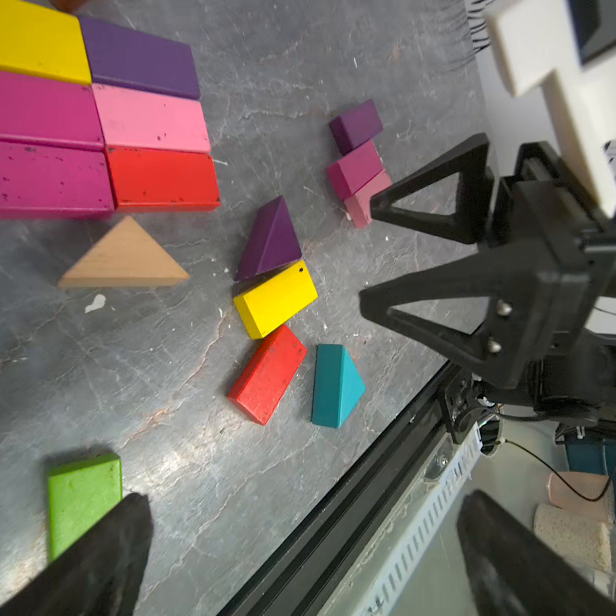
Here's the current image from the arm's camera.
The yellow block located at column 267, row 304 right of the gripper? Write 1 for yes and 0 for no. 0
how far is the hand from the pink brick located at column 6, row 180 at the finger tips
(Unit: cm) roughly 17.3 centimetres
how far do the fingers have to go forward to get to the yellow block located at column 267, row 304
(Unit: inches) roughly 5.8 inches
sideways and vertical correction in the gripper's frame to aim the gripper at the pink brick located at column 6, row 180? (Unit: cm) 12.8 centimetres to the left, 6.8 centimetres up
